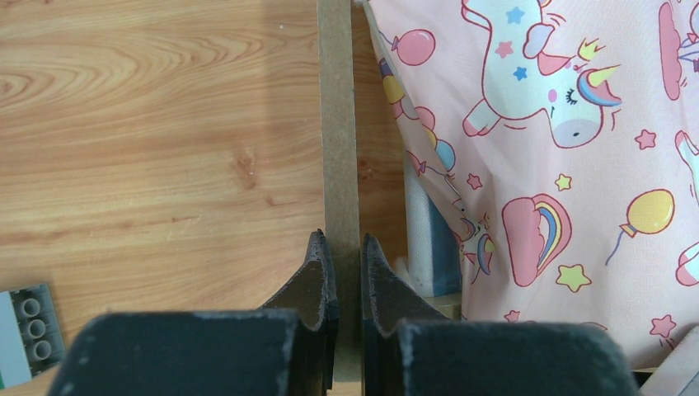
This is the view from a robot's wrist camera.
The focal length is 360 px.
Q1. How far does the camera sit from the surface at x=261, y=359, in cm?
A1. That's 3.1 cm.

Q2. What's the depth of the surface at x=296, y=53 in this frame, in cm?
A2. Close to 28.3 cm.

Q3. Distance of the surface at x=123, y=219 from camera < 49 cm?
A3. yes

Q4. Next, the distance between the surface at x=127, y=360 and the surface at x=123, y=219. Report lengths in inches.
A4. The distance is about 11.6 in.

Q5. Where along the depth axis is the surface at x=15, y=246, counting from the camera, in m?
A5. Close to 0.275 m.

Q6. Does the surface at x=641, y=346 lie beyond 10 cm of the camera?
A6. yes

